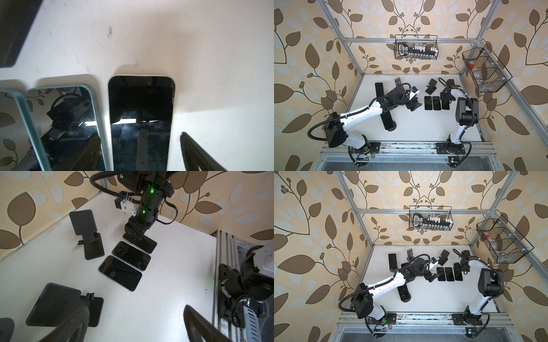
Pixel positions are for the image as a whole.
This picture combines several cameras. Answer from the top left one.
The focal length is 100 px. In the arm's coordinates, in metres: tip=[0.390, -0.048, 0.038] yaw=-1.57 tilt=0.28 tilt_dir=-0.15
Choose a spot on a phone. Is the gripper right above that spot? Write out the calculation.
Phone: at (140, 103)
Going straight down, the gripper lands at: (138, 125)
Offset right in the picture ~ 0.003 m
Offset up in the picture ~ 0.026 m
Picture right, in the arm's axes = (cos(yaw), sin(yaw)) = (cos(-1.57), sin(-1.57)) = (0.001, -1.000)
Picture up, in the arm's axes = (-sin(yaw), cos(yaw)) = (1.000, 0.001)
Move = offset right * picture right + offset up * picture up = 0.003 * (0.001, -1.000) + 0.026 * (1.000, 0.001) = (0.026, -0.003) m
Target = tip + move = (0.390, -0.048) + (0.026, -0.003) = (0.416, -0.051) m
Distance to move = sqrt(0.026**2 + (-0.003)**2) = 0.026 m
Lined up (within 0.02 m)? 0.026 >= 0.02, so no
